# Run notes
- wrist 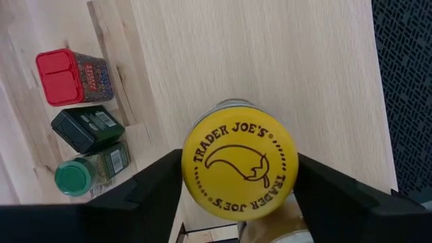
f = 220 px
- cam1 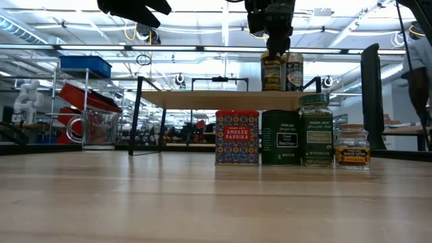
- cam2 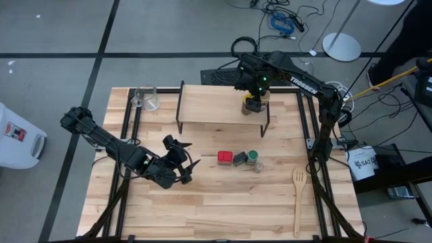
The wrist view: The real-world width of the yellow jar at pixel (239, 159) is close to 0.046 m.
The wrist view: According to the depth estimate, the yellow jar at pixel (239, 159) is 0.085 m from the camera.
